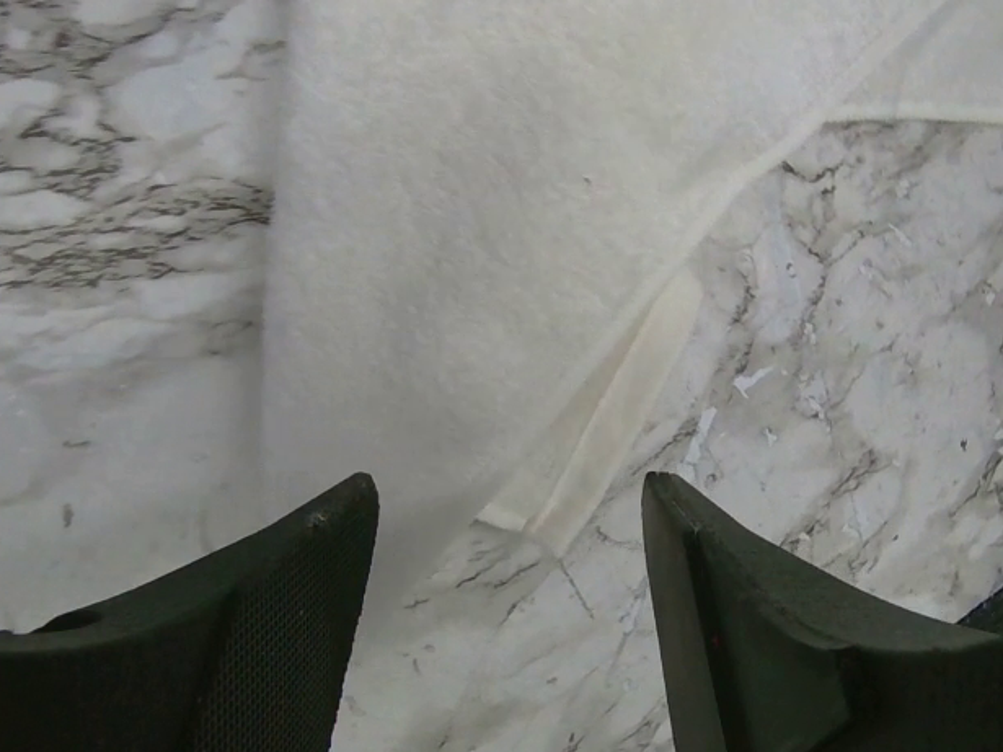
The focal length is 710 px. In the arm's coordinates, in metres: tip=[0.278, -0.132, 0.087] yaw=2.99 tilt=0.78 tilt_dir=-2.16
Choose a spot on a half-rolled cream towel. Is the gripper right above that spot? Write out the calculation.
Half-rolled cream towel: pixel (467, 310)
Spot straight below the gripper: (428, 424)
Offset right in the picture ≈ 0.012 m
Offset up in the picture ≈ 0.033 m
Picture right, in the arm's axes = (cos(yaw), sin(yaw)) = (cos(2.99), sin(2.99)) = (-0.989, 0.151)
Picture up, in the arm's axes = (-sin(yaw), cos(yaw)) = (-0.151, -0.989)
Move = offset right × picture right + offset up × picture up = 0.012 × (-0.989, 0.151) + 0.033 × (-0.151, -0.989) = (-0.017, -0.031) m
Target = tip + move = (0.278, -0.132) + (-0.017, -0.031) = (0.261, -0.163) m
Length of the move = √((-0.017)² + (-0.031)²) = 0.035 m
Lined up (within 0.02 m)? 0.035 ≥ 0.02, so no
